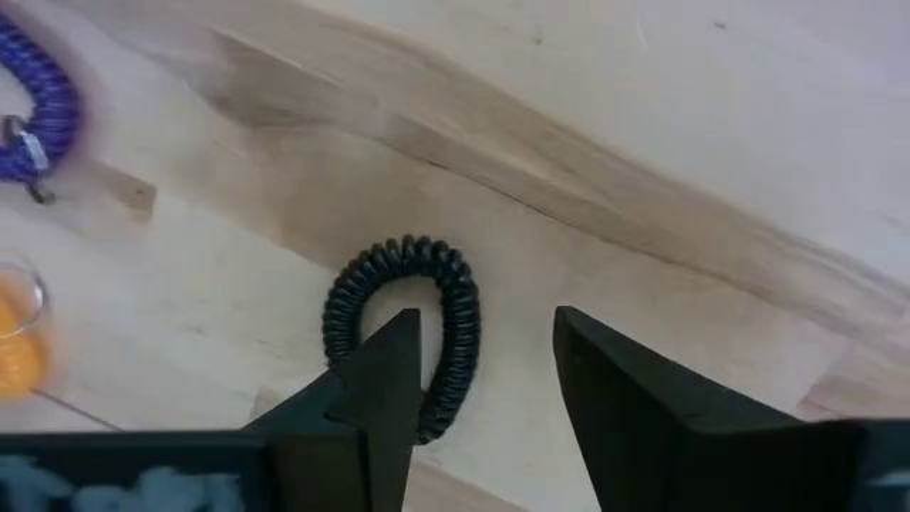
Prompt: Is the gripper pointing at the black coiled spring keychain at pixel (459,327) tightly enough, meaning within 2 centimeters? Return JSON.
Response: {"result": true}

